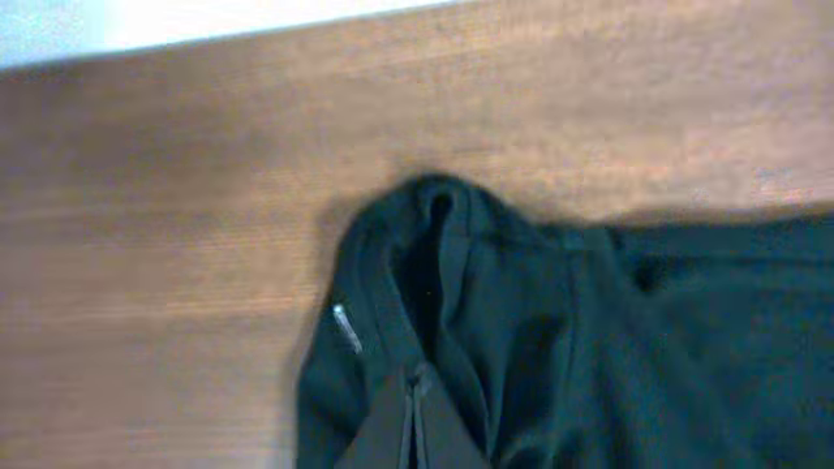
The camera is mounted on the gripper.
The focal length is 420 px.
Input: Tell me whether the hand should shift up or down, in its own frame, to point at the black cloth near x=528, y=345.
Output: down
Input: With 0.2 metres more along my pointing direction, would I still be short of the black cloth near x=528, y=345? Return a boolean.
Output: false
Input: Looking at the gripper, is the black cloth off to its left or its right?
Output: right
